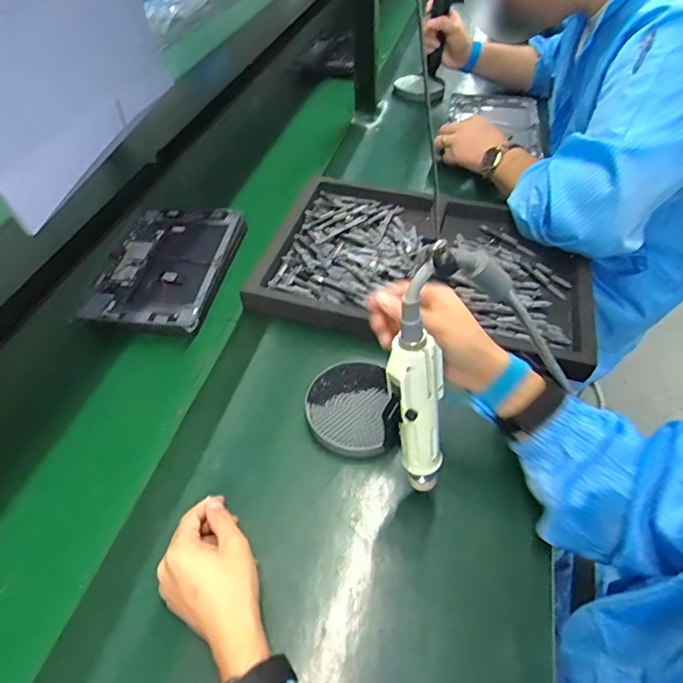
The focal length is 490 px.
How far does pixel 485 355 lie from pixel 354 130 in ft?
2.483

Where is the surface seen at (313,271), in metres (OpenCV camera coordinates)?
(-0.038, -0.095, 0.660)

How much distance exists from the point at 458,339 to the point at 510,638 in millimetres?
246

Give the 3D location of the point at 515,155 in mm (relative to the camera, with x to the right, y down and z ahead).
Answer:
(264, -283, 741)

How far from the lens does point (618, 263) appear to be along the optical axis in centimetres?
78.8

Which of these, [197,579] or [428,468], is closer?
[197,579]

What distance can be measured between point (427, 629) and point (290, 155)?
933 mm

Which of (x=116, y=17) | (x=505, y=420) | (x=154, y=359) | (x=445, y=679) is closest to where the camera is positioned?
(x=445, y=679)

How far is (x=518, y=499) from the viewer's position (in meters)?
0.491

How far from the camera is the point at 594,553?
425 mm

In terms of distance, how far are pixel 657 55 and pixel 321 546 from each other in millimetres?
649

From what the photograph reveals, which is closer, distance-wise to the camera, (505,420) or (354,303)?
(505,420)

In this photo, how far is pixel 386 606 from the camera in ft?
1.338

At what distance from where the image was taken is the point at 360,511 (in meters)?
0.462

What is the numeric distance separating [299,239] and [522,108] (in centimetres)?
56.8

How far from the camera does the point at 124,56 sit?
0.757 metres

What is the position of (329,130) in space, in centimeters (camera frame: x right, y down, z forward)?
(-2.4, -43.8, 101.0)

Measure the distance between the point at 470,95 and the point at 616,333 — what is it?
565 mm

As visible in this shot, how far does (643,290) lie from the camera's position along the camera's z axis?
831 millimetres

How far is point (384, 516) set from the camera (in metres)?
0.459

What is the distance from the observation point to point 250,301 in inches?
24.70

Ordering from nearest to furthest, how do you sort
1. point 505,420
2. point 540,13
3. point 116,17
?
point 505,420
point 116,17
point 540,13

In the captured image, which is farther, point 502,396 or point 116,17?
point 116,17
